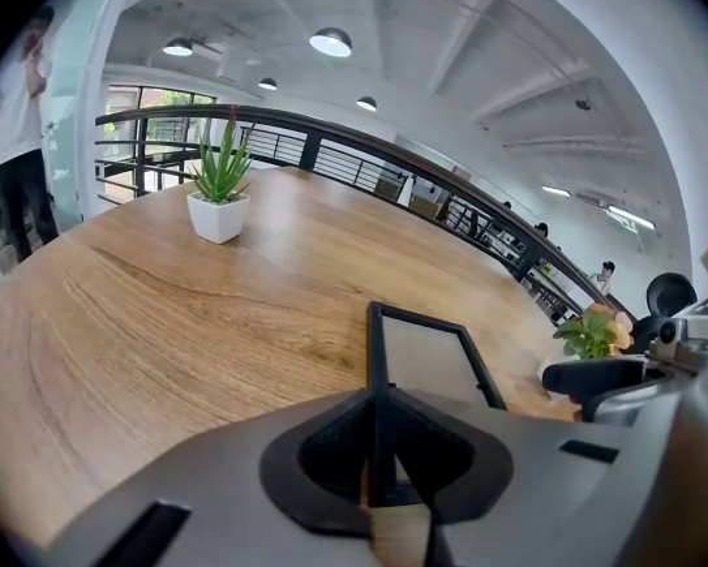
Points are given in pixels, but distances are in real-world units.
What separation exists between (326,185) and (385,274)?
1.552ft

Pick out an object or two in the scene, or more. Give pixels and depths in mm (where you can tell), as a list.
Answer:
- flower pot [592, 335]
- table [155, 314]
- small green plant [221, 184]: 171 mm

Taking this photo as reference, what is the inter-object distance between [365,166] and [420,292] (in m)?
5.761

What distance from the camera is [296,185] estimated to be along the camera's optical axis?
0.489 meters

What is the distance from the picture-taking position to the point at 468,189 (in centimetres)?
73.0

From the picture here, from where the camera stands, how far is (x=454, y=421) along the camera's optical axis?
61 mm

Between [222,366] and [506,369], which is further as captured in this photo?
[506,369]

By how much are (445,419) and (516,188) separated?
6705 mm

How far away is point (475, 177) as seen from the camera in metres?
4.562

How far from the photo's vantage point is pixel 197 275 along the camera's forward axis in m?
0.153

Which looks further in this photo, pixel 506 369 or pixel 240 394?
pixel 506 369

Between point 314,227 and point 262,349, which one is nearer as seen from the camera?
point 262,349

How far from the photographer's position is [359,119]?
447.0 cm

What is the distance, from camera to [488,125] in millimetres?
3418

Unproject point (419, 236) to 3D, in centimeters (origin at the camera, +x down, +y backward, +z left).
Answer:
(-12.7, -49.7, -17.1)

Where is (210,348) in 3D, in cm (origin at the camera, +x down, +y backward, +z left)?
(4.1, -11.1, 9.4)

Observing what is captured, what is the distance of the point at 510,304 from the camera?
0.373 meters

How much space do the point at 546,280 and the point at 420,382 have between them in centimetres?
274.7
